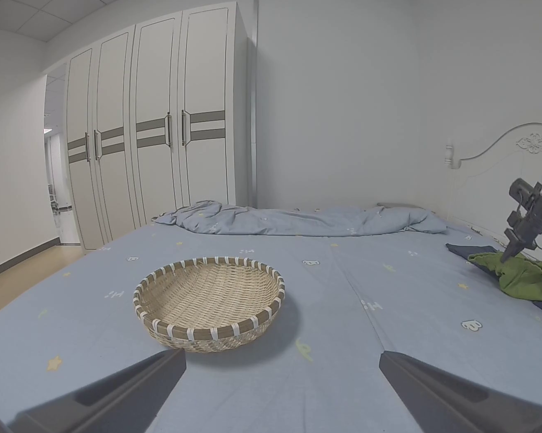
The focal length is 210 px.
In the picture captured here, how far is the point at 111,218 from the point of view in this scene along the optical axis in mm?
1542

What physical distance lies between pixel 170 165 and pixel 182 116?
1.116ft

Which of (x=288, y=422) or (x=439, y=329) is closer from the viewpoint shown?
(x=288, y=422)

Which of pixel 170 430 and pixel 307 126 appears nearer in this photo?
pixel 170 430

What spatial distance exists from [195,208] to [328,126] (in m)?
1.34

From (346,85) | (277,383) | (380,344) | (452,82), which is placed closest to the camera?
(277,383)

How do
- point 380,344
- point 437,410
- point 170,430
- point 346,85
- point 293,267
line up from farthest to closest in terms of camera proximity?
point 346,85 > point 293,267 > point 380,344 > point 170,430 > point 437,410

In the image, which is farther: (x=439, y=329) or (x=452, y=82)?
(x=452, y=82)

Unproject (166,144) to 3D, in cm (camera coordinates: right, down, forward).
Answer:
(-72.6, -51.1, 139.8)

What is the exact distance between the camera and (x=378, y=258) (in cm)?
64.9

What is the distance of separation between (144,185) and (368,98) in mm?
1966

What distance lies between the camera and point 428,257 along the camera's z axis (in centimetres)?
64.8

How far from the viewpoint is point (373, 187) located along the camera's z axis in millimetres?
1861

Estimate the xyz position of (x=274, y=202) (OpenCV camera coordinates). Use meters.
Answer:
(0.032, -0.129, 1.964)

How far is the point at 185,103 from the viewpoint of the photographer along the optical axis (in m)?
1.33

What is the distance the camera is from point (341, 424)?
17.0 centimetres

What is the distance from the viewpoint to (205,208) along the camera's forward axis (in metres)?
1.14

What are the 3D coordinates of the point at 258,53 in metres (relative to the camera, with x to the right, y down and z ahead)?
(-0.125, -1.454, 1.680)

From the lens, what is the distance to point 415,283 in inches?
18.93

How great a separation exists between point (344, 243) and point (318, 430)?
2.254 feet

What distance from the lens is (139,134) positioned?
54.60 inches

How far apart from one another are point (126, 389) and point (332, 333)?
1.170 feet

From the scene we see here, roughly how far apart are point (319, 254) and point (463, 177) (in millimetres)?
1249
